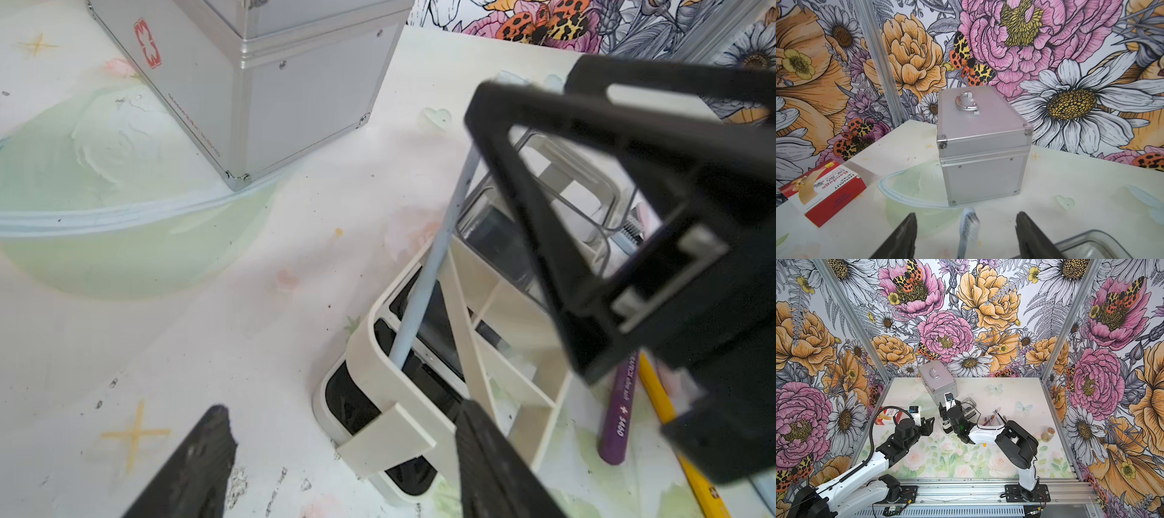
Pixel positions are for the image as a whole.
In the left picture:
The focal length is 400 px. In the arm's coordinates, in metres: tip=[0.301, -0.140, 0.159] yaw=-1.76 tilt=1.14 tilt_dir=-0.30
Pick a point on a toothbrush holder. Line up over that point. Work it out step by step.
Toothbrush holder: at (361, 351)
Spot straight below the gripper: (277, 489)
Offset right in the image ≈ 0.021 m
Offset up in the image ≈ 0.040 m
Image right, in the arm's axes = (cos(yaw), sin(yaw)) = (cos(-1.76), sin(-1.76)) = (-0.188, -0.982)
Image up, in the arm's axes = (-sin(yaw), cos(yaw)) = (0.982, -0.188)
Move = offset right × image right + offset up × image up = 0.021 × (-0.188, -0.982) + 0.040 × (0.982, -0.188) = (0.035, -0.028) m
Target = tip + move = (0.301, -0.140) + (0.035, -0.028) = (0.336, -0.168) m
Distance to move = √(0.035² + (-0.028)²) = 0.045 m
Already lined up (within 0.02 m)? 0.045 ≥ 0.02, so no
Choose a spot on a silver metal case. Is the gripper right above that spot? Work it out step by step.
Silver metal case: at (259, 39)
Spot straight below the gripper: (277, 489)
Offset right in the image ≈ -0.043 m
Offset up in the image ≈ 0.187 m
Image right, in the arm's axes = (cos(yaw), sin(yaw)) = (cos(-1.76), sin(-1.76)) = (-0.188, -0.982)
Image up, in the arm's axes = (-sin(yaw), cos(yaw)) = (0.982, -0.188)
Move = offset right × image right + offset up × image up = -0.043 × (-0.188, -0.982) + 0.187 × (0.982, -0.188) = (0.192, 0.007) m
Target = tip + move = (0.301, -0.140) + (0.192, 0.007) = (0.493, -0.133) m
Distance to move = √(0.192² + 0.007²) = 0.192 m
Lined up (within 0.02 m)? 0.192 ≥ 0.02, so no
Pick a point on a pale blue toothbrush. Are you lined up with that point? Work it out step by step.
Pale blue toothbrush: at (433, 264)
Spot straight below the gripper: (277, 489)
Offset right in the image ≈ 0.051 m
Offset up in the image ≈ 0.073 m
Image right, in the arm's axes = (cos(yaw), sin(yaw)) = (cos(-1.76), sin(-1.76)) = (-0.188, -0.982)
Image up, in the arm's axes = (-sin(yaw), cos(yaw)) = (0.982, -0.188)
Move = offset right × image right + offset up × image up = 0.051 × (-0.188, -0.982) + 0.073 × (0.982, -0.188) = (0.062, -0.064) m
Target = tip + move = (0.301, -0.140) + (0.062, -0.064) = (0.363, -0.204) m
Distance to move = √(0.062² + (-0.064)²) = 0.089 m
Lined up (within 0.02 m)? 0.089 ≥ 0.02, so no
